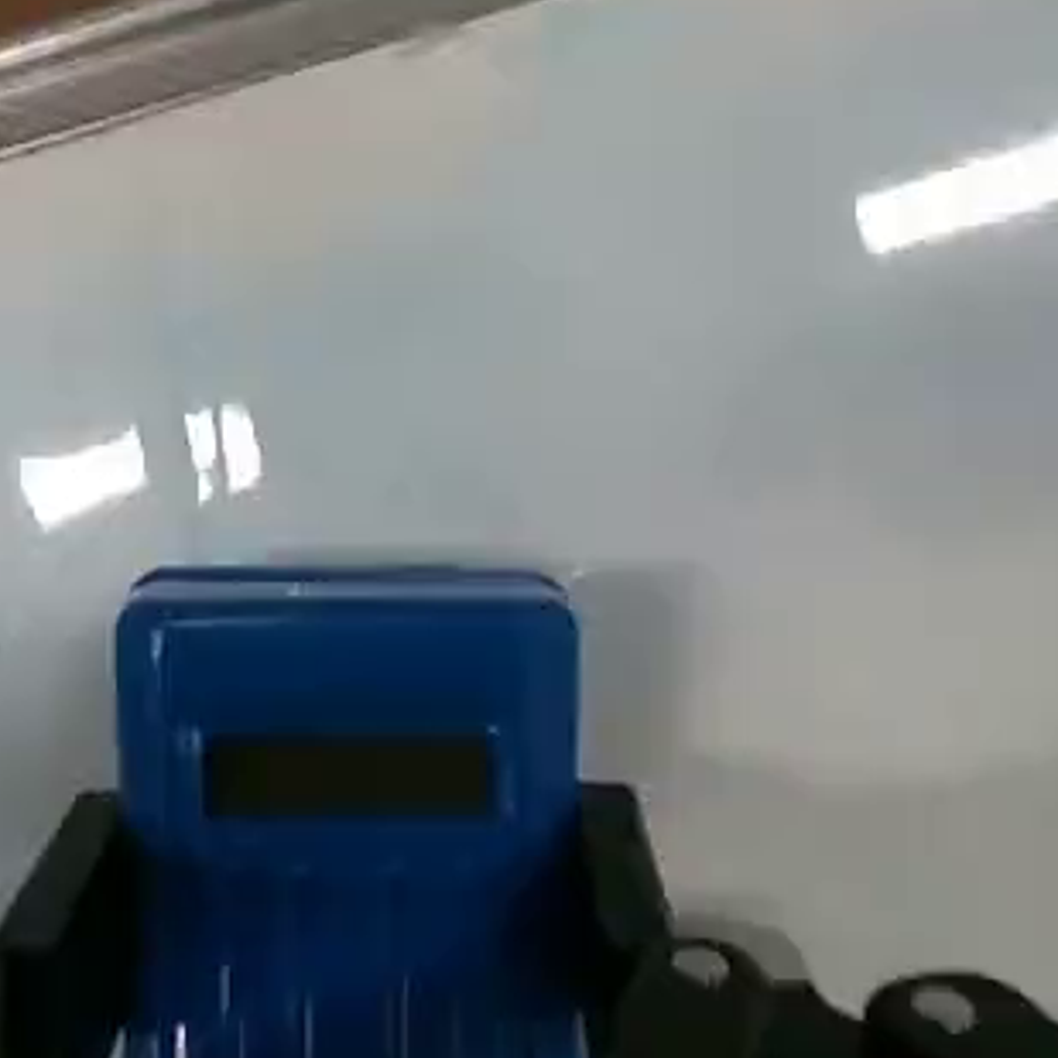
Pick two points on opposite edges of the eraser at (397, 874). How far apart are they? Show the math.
Actual size ≈ 4.3 cm
Edges: (146, 876), (561, 873)
Size in pixels = √((561 - 146)² + (876 - 873)²) = 415 px
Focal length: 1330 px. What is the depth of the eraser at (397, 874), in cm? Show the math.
Distance from the camera = focal length × actual size / size in pixels = 1330 × 4.3 / 415 = 13.8 cm
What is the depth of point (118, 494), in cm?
18.3
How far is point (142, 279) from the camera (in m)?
0.18
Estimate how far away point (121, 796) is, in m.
0.14
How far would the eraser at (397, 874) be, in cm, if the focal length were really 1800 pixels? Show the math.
Distance from the camera = focal length × actual size / size in pixels = 1800 × 4.3 / 415 = 18.7 cm
